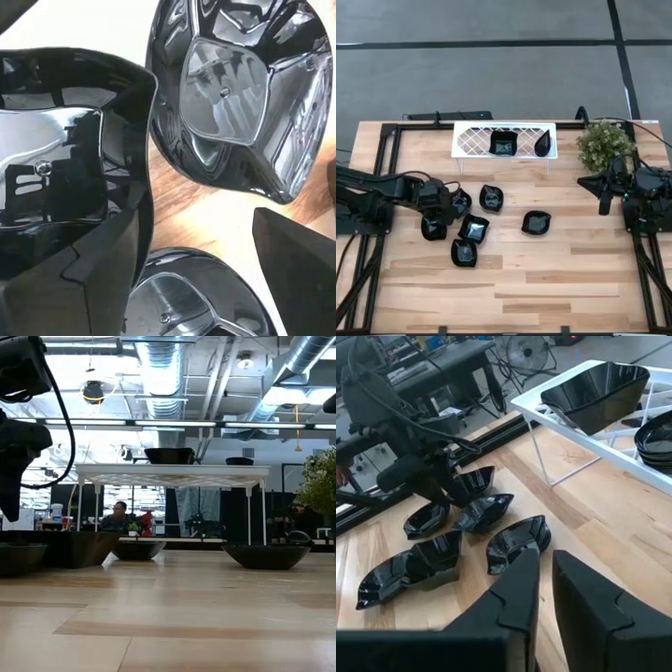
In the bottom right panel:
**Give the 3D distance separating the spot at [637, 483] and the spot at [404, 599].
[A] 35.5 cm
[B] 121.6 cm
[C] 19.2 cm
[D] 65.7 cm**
A

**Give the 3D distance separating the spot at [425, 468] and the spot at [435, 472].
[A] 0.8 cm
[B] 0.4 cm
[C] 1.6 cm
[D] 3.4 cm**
D

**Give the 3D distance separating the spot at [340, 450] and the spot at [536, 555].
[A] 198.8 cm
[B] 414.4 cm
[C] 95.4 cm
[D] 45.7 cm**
D

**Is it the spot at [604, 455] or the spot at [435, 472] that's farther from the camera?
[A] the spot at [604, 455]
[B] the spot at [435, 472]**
B

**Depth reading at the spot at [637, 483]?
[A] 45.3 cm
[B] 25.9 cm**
A

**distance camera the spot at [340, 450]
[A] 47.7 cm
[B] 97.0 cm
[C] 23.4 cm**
A

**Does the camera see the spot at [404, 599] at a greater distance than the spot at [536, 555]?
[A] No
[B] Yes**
B

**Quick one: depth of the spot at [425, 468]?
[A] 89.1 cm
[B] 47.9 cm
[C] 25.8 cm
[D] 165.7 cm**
B

